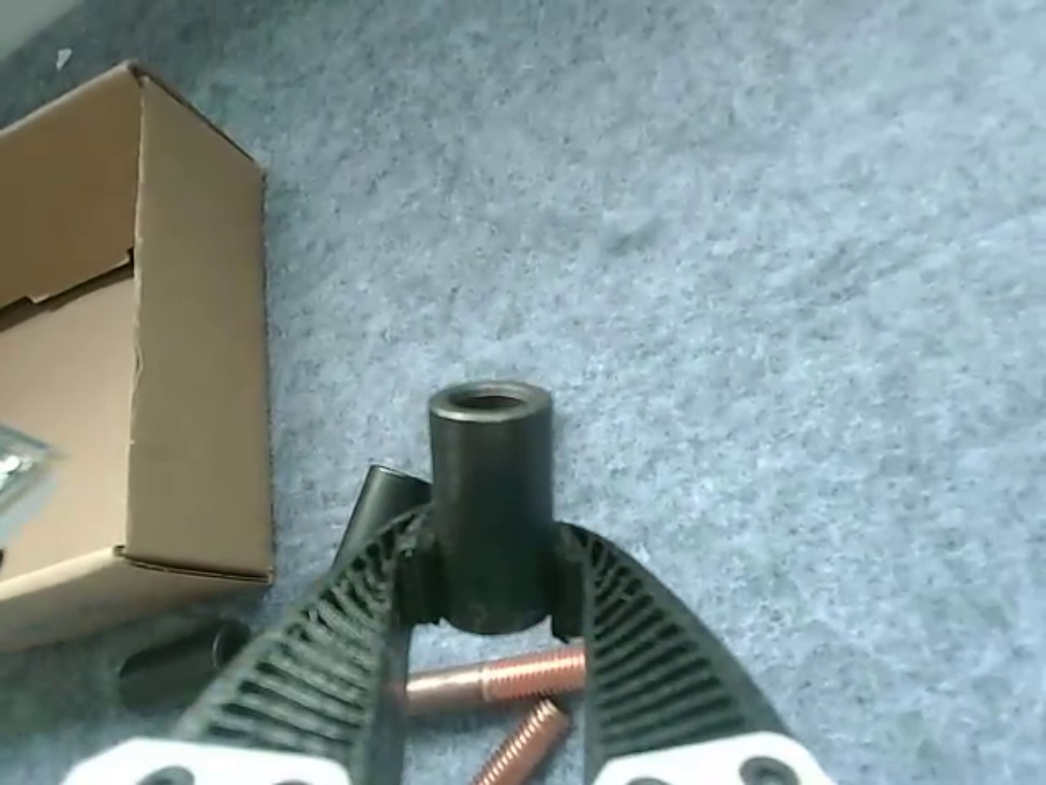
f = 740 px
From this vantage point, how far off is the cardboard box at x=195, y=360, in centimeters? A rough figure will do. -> 21 cm.
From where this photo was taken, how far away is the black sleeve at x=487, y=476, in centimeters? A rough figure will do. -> 11 cm.
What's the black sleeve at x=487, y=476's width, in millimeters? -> 18 mm.
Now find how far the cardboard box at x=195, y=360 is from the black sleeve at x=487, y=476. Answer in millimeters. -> 135 mm.
